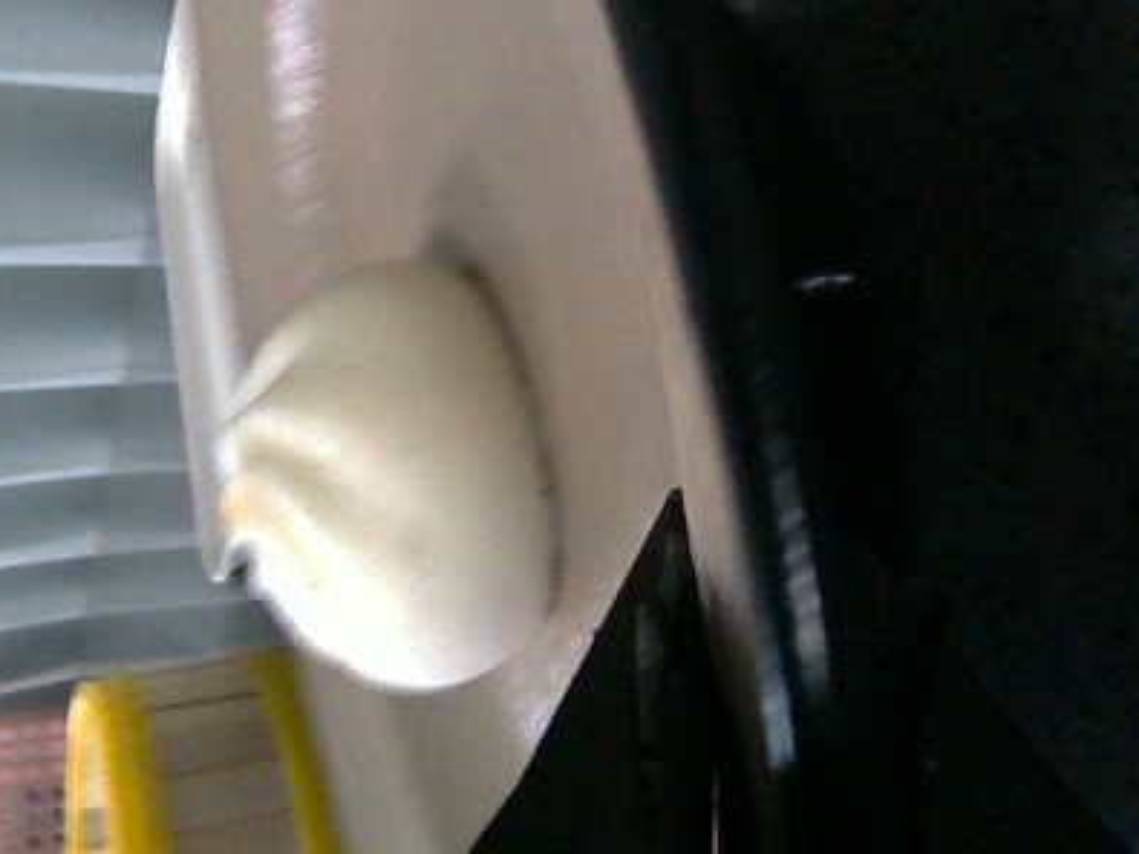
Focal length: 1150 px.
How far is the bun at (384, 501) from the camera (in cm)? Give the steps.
Physical size: about 6.0 cm
Endpoints: (384, 266), (384, 688)
Size in pixels = 688 - 266 = 422 px
Depth = focal length * physical size / size in pixels = 1150 * 6.0 / 422 = 16.4 cm
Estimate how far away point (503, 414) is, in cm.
15.5
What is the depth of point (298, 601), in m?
0.151
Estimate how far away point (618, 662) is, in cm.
7.5
